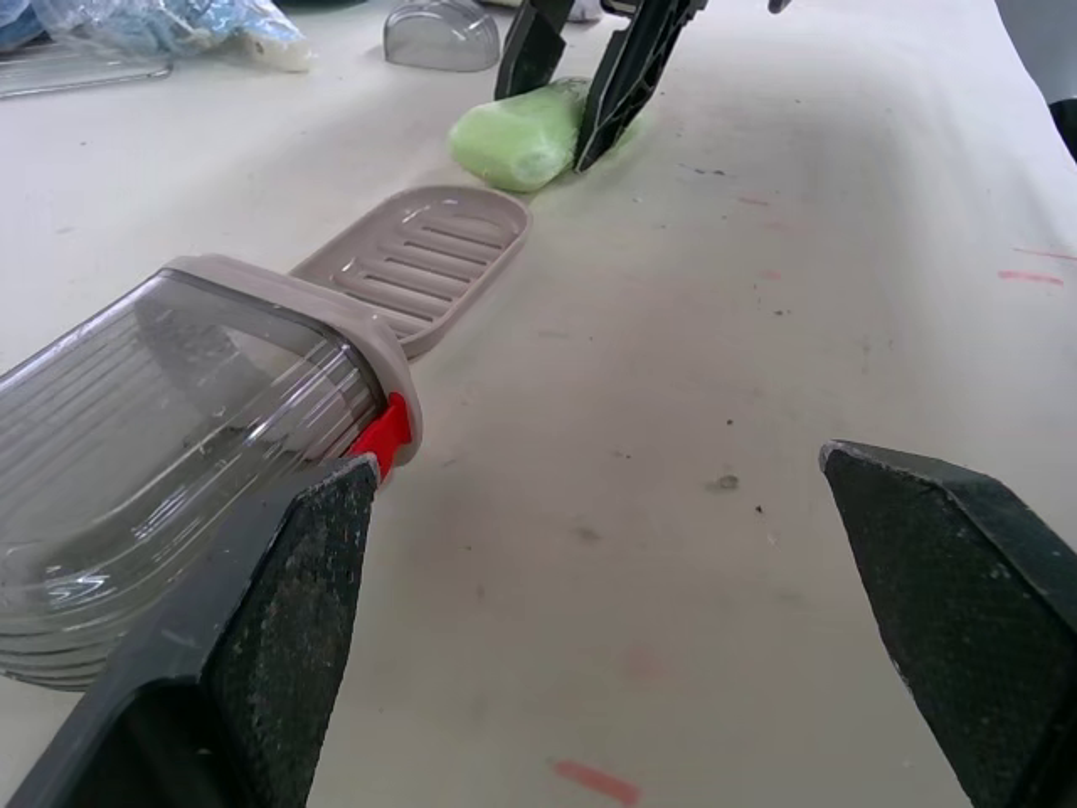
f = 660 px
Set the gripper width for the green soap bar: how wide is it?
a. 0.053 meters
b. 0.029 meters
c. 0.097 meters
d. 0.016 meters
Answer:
a
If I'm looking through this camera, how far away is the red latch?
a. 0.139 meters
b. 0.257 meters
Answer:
a
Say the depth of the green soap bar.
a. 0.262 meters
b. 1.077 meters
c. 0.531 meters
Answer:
a
